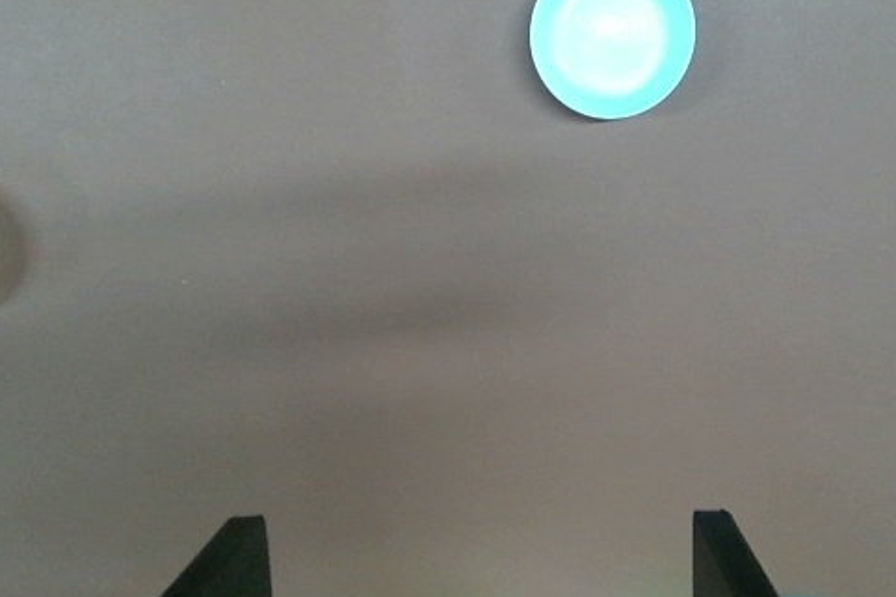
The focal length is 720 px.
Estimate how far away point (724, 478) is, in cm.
65.5
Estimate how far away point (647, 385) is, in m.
0.633
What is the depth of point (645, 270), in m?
0.606
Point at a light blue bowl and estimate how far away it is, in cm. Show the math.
Location: (612, 15)
Opposite edges: (530, 32), (694, 32)
Apparent span = 694 - 530 = 164 px
Physical span ≈ 12.2 cm
Depth = focal length · physical span / apparent span = 720 · 12.2 / 164 = 53.6 cm
